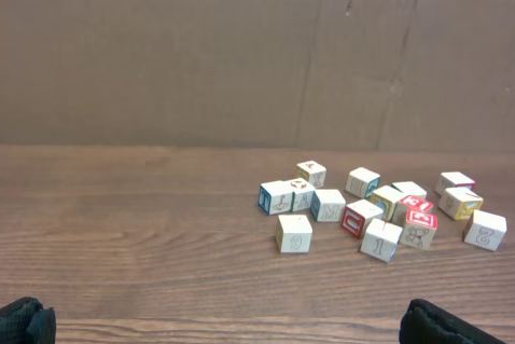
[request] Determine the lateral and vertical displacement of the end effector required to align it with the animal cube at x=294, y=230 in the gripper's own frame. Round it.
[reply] 8 cm right / 12 cm down
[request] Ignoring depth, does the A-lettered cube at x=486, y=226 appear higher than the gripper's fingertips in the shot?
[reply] yep
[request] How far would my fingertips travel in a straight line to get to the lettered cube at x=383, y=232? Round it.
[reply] 32 cm
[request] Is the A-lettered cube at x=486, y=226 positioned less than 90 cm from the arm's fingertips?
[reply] yep
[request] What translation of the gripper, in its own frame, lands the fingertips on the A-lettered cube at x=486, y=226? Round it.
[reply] 29 cm right / 12 cm down / 25 cm forward
